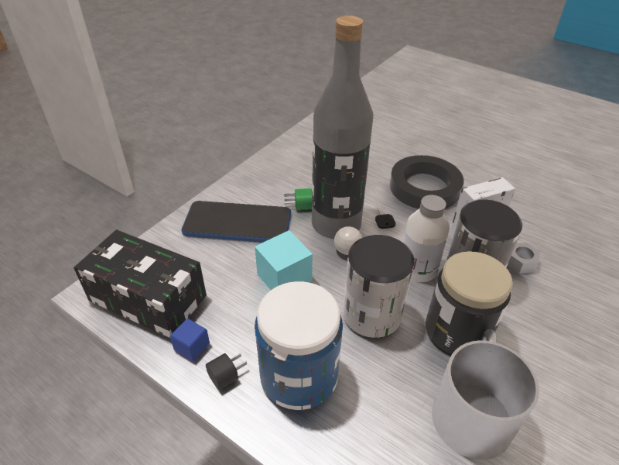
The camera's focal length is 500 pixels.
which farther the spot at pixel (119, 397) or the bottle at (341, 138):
The spot at pixel (119, 397)
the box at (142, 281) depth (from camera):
0.587 m
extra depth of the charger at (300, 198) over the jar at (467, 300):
0.236 m
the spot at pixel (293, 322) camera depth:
0.482 m
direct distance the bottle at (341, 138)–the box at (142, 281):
0.294 m
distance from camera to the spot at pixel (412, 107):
1.017 m
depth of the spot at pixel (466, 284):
0.537 m
